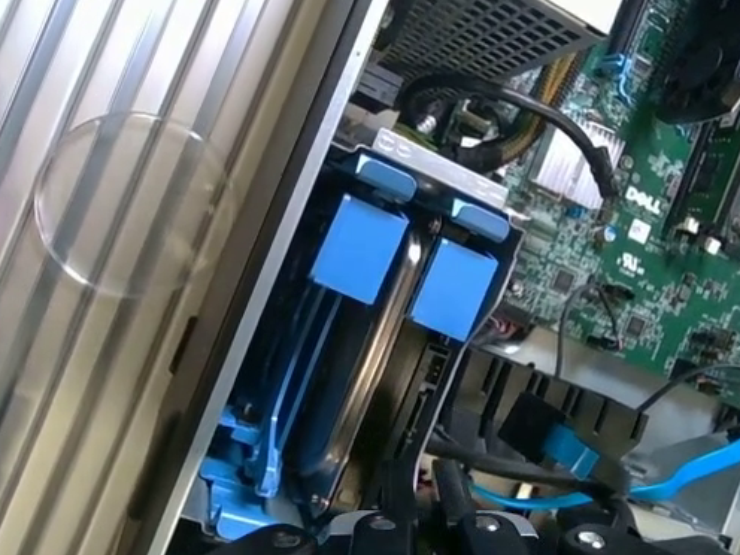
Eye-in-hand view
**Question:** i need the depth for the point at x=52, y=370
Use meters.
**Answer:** 0.302

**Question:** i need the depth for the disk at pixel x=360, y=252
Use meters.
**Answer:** 0.167

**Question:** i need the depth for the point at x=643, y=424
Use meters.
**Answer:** 0.277

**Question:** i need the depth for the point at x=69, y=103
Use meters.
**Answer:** 0.290

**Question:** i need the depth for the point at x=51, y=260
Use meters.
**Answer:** 0.296

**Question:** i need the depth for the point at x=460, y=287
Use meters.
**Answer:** 0.177

